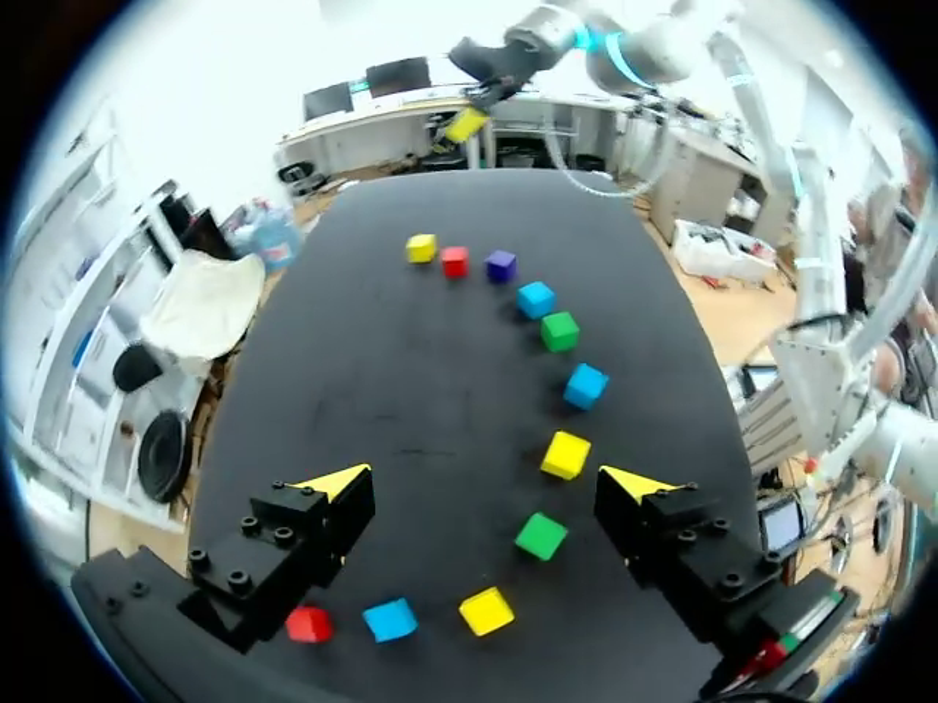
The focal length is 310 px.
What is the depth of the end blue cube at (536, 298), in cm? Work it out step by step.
True span ≈ 4.3 cm
Opposite edges: (520, 307), (552, 291)
Span in pixels = √((552 - 520)² + (307 - 291)²) = 36 px
Depth = focal length · true span / span in pixels = 310 · 4.3 / 36 = 37.0 cm
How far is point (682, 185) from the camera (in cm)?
140.4
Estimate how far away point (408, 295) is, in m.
0.41
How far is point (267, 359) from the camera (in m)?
0.35
